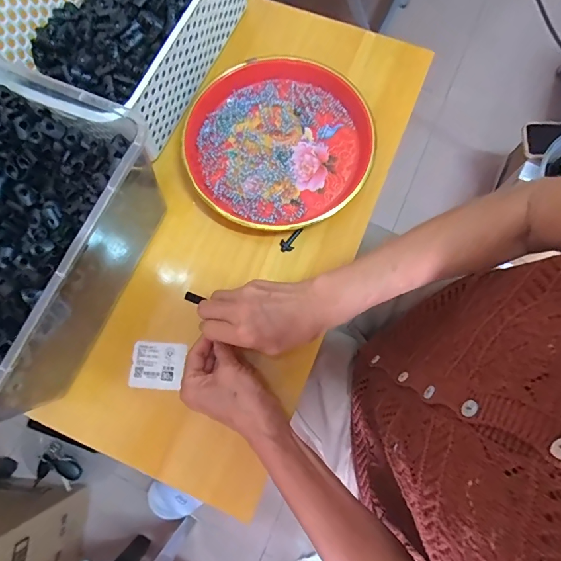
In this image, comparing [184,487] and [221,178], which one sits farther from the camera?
[221,178]

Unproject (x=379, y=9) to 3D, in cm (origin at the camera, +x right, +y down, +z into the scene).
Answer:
(30.9, -84.7, 121.8)

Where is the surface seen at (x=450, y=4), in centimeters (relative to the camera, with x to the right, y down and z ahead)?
(46.4, -75.2, 106.1)

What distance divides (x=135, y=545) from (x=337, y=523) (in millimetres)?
752

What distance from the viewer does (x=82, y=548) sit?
0.834m

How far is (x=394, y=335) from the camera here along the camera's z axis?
0.460 metres

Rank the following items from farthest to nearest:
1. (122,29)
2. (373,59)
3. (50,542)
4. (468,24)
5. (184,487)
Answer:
(468,24) > (50,542) > (373,59) > (122,29) > (184,487)

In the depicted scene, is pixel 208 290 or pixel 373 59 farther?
pixel 373 59

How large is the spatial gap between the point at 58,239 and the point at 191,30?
0.260 m

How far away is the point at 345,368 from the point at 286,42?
17.61 inches

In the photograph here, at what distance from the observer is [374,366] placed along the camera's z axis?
43.4cm

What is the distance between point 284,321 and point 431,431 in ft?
0.472

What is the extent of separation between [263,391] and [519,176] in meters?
0.786

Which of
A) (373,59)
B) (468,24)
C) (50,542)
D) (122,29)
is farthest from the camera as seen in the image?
(468,24)

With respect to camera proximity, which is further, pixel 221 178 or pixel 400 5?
pixel 400 5

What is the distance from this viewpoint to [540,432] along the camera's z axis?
0.673ft

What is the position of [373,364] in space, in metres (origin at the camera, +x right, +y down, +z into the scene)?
(0.105, 0.095, 0.438)

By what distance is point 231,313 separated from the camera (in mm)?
352

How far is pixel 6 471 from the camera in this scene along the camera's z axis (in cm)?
85.7

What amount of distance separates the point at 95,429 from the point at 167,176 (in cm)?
29.6

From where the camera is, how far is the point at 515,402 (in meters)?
0.225

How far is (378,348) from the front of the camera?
1.509 ft

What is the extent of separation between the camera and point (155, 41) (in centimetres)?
44.0
